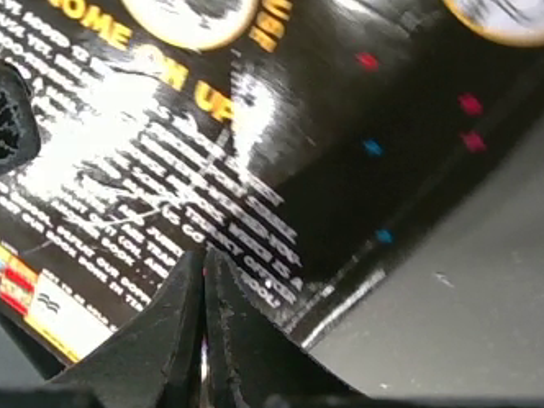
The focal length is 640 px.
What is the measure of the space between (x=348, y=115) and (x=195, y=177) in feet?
0.134

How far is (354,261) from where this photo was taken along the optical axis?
140 millimetres

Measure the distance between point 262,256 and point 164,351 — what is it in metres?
0.058

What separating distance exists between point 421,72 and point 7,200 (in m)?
0.114

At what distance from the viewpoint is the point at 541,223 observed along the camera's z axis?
0.127 m

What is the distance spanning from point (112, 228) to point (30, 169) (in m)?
0.026

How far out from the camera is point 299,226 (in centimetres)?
13.5

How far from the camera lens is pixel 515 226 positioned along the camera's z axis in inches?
5.11

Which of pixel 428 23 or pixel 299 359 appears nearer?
pixel 299 359

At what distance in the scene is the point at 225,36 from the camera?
0.412ft

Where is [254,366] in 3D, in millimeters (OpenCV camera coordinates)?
(-2, 21, 83)

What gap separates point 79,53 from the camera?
0.136 metres

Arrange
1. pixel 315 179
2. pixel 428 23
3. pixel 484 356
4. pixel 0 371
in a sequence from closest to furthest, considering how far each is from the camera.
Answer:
pixel 428 23, pixel 315 179, pixel 484 356, pixel 0 371

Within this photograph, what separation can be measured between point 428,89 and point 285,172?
0.105 ft

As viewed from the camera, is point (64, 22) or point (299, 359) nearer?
point (299, 359)

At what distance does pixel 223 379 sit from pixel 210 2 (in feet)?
0.246

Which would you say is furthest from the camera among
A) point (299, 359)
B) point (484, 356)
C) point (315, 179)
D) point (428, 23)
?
point (484, 356)

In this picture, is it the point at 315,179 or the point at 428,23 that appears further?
the point at 315,179

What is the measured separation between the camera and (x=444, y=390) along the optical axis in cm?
16.0

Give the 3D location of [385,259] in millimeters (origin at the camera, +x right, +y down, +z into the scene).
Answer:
(25, 12, 144)

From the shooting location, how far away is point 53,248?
17.0 centimetres

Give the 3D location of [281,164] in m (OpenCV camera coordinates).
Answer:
(0.002, -0.008, 0.129)

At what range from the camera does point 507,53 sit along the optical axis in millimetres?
111
